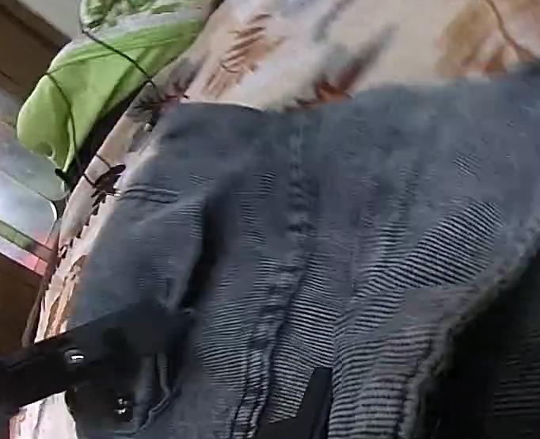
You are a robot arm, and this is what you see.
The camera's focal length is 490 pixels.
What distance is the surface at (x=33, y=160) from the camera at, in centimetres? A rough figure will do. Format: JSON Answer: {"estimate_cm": 115}
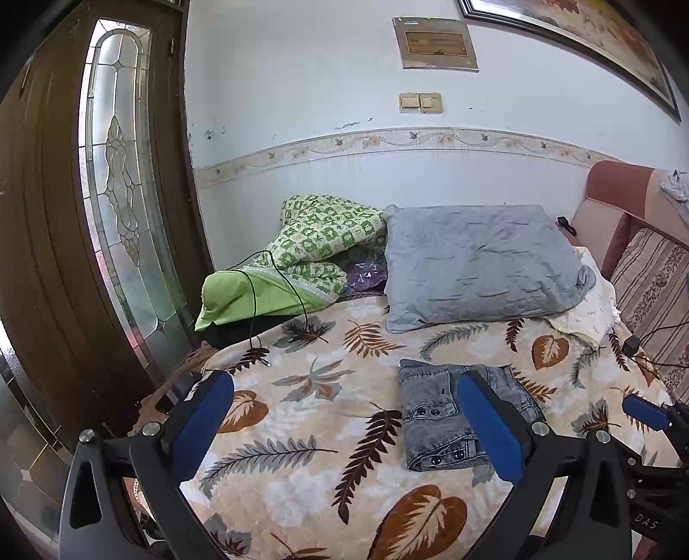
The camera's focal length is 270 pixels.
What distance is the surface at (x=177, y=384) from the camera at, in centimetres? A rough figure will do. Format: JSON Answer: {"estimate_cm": 53}
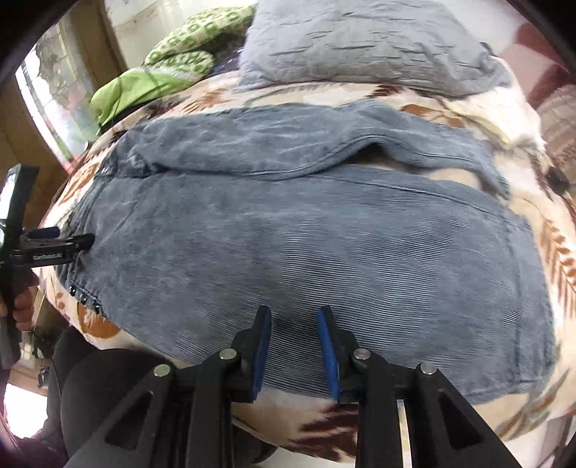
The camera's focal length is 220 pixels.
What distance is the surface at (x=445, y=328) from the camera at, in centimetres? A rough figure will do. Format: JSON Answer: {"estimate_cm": 11}
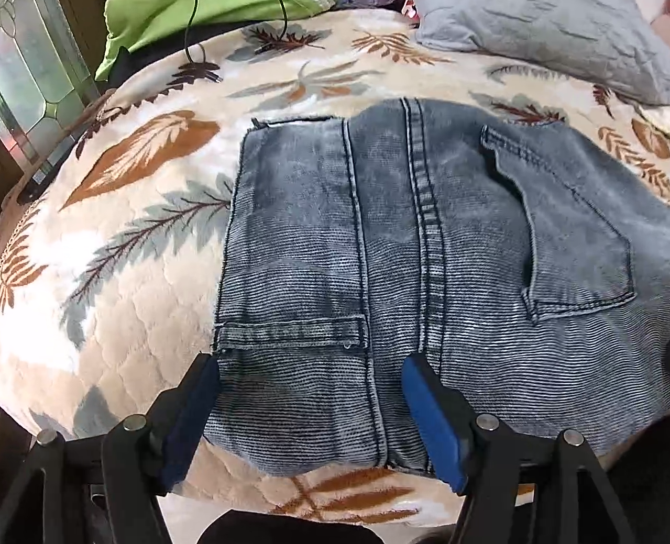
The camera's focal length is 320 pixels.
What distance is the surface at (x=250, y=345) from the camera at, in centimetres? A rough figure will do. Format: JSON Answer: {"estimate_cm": 12}
